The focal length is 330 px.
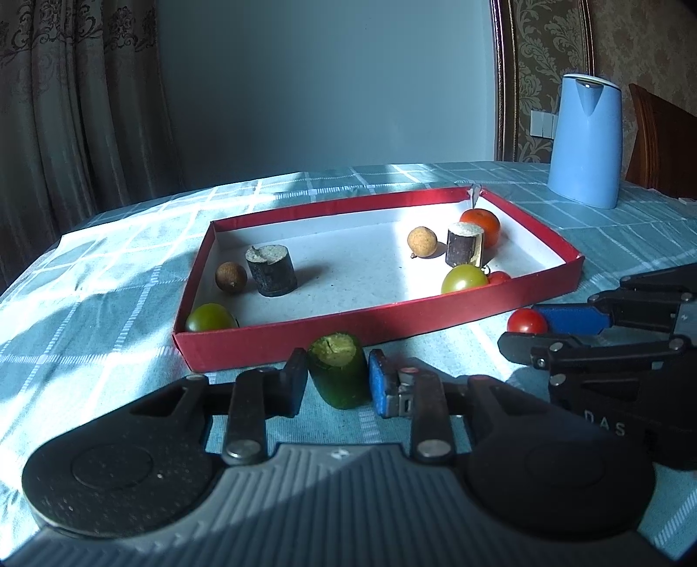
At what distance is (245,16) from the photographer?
2.788 feet

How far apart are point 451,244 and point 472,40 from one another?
3.288 ft

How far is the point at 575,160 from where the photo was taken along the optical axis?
0.420 meters

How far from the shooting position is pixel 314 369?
147 mm

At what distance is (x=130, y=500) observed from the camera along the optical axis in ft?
0.125

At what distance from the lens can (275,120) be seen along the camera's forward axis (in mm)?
1056

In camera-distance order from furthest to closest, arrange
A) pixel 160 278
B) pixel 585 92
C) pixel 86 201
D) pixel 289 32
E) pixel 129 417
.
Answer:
pixel 289 32, pixel 86 201, pixel 585 92, pixel 160 278, pixel 129 417

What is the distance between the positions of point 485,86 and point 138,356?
118.3 centimetres

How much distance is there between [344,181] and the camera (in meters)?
0.540

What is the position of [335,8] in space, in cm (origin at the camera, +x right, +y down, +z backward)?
(-1.3, -90.9, -82.3)

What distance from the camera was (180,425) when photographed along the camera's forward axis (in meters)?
0.065

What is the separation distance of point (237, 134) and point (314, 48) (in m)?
0.427

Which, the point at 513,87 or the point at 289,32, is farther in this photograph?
the point at 289,32

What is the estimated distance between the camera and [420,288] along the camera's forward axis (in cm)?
25.2

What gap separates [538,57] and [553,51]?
7.3cm

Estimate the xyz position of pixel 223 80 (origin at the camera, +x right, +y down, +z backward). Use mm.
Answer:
(-428, -721, -982)

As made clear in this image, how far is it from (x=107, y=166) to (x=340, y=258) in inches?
35.63

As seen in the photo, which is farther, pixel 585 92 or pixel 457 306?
pixel 585 92

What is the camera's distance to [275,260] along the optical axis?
9.55 inches

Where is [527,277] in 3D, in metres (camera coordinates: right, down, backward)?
(0.130, 0.001, -0.199)

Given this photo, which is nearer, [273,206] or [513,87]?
[273,206]

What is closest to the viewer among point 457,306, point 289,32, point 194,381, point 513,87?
point 194,381

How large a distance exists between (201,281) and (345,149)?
968 millimetres
